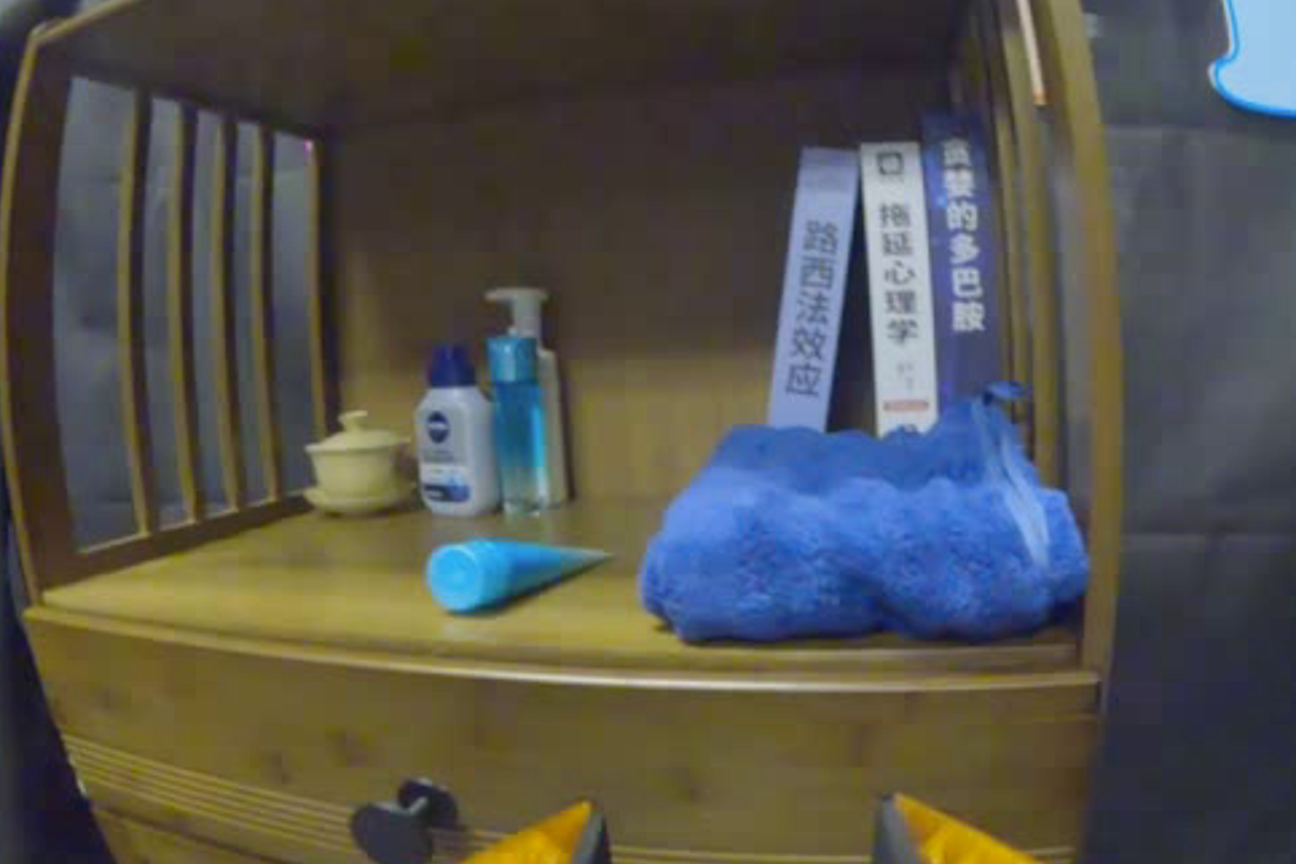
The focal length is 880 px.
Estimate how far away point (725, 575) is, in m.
0.318
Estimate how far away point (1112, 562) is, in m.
0.292
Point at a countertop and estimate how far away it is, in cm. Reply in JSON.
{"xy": [331, 586], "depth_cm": 42.1}
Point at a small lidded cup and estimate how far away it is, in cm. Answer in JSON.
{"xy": [358, 460], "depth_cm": 61.0}
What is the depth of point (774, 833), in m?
0.318
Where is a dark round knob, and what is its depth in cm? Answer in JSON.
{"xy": [403, 825], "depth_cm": 30.2}
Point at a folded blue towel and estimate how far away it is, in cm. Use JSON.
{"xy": [868, 532], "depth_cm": 30.7}
